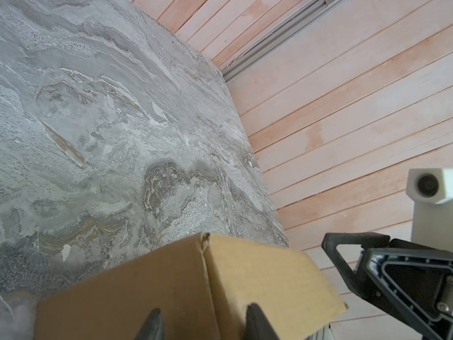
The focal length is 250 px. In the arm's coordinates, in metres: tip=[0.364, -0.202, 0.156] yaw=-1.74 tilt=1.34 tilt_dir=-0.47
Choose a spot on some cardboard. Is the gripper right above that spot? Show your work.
Cardboard: pixel (125, 313)
Going straight down, the gripper lands at: (205, 316)
Error right in the picture ≈ -0.005 m
Error up in the picture ≈ 0.007 m
Picture right, in the arm's axes = (cos(yaw), sin(yaw)) = (cos(-1.74), sin(-1.74)) = (-0.168, -0.986)
Picture up, in the arm's axes = (-sin(yaw), cos(yaw)) = (0.986, -0.168)
Move = error right × picture right + error up × picture up = -0.005 × (-0.168, -0.986) + 0.007 × (0.986, -0.168) = (0.008, 0.004) m
New position = tip + move = (0.364, -0.202) + (0.008, 0.004) = (0.372, -0.198) m
Length of the move = √(0.008² + 0.004²) = 0.009 m
Lined up (within 0.02 m)? 0.009 < 0.02, so yes
